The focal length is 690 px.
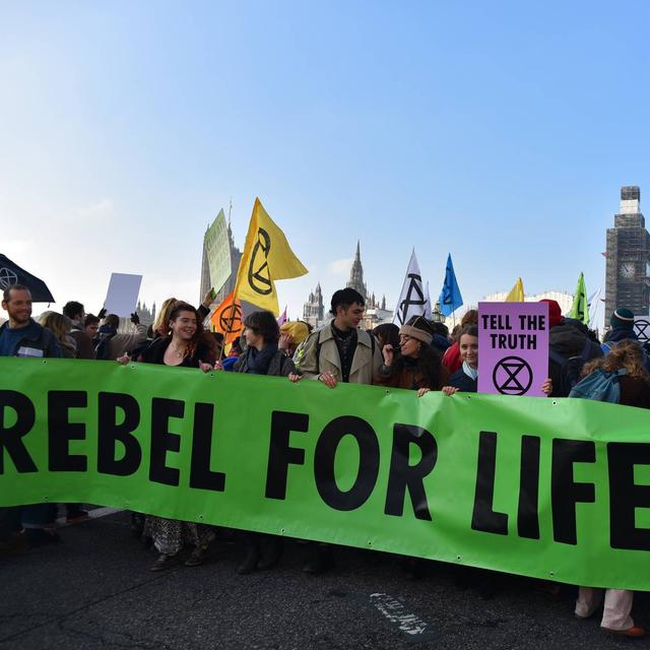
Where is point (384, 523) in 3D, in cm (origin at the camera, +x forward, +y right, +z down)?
(420, 36, 120)

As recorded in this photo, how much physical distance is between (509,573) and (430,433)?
3.14ft

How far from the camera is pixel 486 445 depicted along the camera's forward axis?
409cm

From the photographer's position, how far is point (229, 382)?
15.3 ft

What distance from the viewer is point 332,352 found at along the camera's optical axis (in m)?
4.93

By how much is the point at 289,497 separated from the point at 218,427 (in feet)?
2.19

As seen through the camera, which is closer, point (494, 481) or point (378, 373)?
point (494, 481)

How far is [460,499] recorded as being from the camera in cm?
407

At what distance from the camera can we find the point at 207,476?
4570 millimetres

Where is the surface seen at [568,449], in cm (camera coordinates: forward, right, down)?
(388, 136, 70)

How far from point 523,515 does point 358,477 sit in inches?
39.6

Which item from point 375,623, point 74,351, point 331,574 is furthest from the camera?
point 74,351

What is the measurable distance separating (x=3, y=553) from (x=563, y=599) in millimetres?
3687

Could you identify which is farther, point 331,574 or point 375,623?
point 331,574

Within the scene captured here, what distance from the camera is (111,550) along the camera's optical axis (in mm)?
4898

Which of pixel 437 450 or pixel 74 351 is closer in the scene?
pixel 437 450

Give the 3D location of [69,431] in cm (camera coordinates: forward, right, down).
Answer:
(487, -179, 74)

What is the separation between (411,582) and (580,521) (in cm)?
115

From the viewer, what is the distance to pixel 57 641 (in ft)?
11.3

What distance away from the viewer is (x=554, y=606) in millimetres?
3980

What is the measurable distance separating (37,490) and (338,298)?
2497mm

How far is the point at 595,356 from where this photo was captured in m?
5.10

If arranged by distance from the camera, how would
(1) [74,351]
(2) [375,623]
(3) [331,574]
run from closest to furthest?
(2) [375,623] → (3) [331,574] → (1) [74,351]
